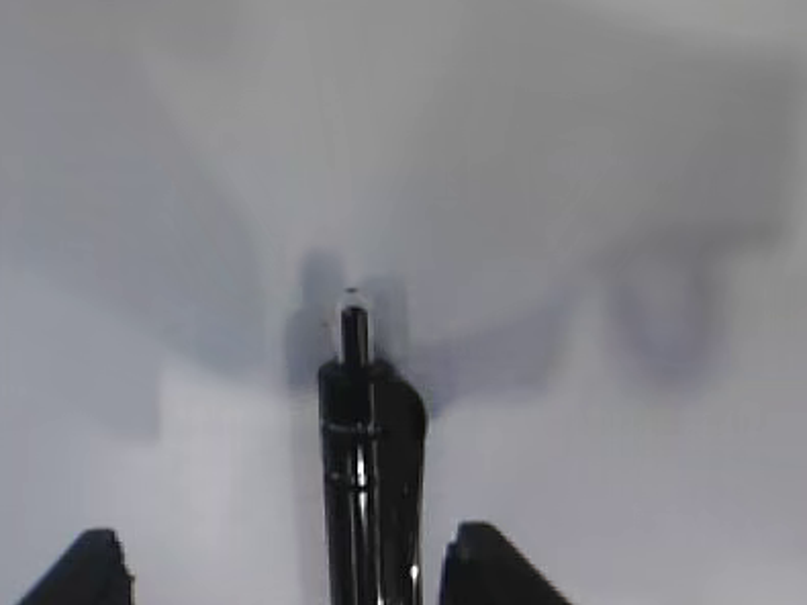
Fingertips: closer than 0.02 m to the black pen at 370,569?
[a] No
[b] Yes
a
